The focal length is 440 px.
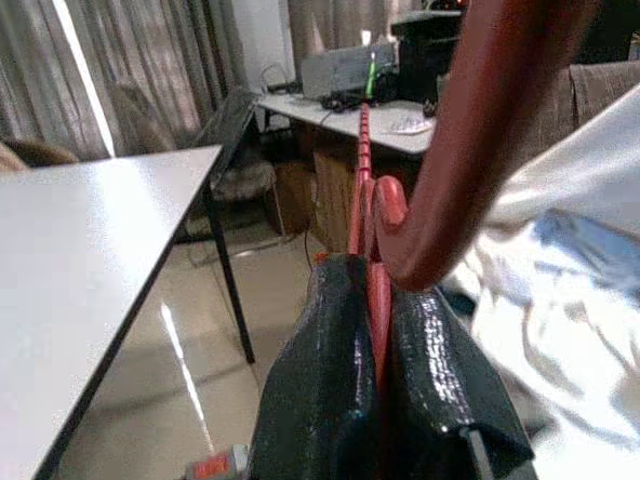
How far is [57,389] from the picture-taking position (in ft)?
1.343

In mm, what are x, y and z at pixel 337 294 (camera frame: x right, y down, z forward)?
(3, 9, 73)

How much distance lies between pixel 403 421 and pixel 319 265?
3.2 centimetres

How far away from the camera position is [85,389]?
0.409m

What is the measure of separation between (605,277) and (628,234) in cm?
4.2

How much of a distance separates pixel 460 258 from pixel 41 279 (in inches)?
25.71

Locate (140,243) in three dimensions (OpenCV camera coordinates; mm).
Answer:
(-263, 6, 654)

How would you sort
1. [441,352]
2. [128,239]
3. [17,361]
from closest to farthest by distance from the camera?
[441,352] < [17,361] < [128,239]

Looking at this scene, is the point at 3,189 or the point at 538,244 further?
the point at 3,189

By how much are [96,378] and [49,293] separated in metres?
0.188

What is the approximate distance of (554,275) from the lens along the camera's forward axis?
310mm

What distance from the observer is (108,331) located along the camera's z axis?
480 millimetres

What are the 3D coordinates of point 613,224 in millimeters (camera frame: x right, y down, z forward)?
(201, -11, 296)

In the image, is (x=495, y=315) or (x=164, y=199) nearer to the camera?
(x=495, y=315)

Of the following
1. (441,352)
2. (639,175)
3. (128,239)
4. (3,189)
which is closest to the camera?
(441,352)

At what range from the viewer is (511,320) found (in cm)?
30.5

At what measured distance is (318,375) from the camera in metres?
0.060

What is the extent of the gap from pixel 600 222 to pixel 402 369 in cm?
30.2

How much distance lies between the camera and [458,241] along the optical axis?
51 mm

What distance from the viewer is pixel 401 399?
2.41 inches

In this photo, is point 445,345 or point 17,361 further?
point 17,361

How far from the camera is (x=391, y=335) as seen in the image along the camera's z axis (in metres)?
0.070

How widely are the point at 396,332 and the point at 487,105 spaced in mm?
38
